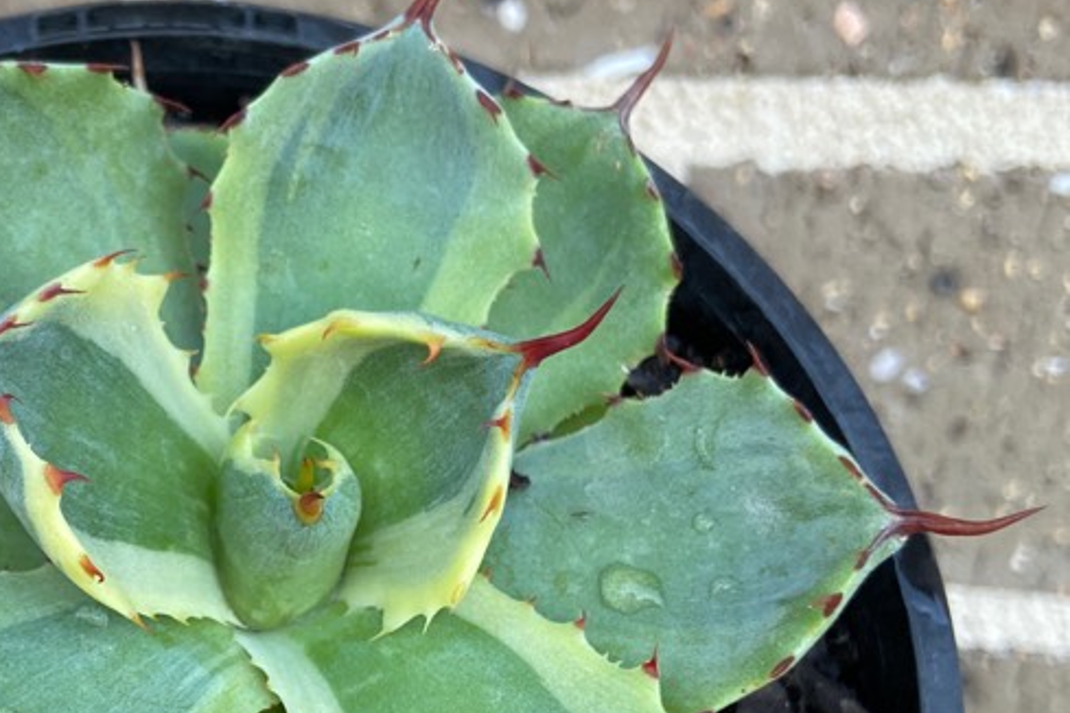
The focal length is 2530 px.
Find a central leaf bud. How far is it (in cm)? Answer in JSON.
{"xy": [281, 528], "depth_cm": 22.8}
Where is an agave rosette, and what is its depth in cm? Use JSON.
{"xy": [281, 563], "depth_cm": 23.1}
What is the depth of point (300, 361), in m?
0.229
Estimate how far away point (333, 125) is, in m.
0.235
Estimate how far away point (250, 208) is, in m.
0.238
